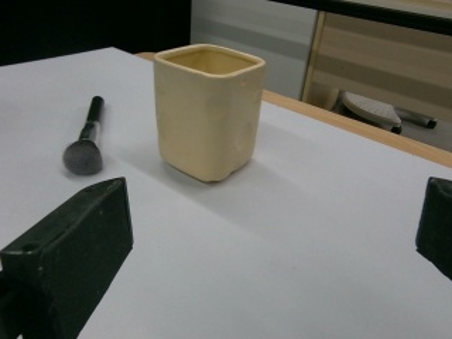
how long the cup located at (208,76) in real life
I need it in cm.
close to 13.7 cm
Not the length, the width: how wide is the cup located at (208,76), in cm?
Approximately 9.5 cm.
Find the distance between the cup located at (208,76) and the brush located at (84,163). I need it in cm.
Around 14.9 cm.
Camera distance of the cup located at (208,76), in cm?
Around 23.5 cm.
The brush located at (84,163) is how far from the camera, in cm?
It's roughly 28.7 cm from the lens.
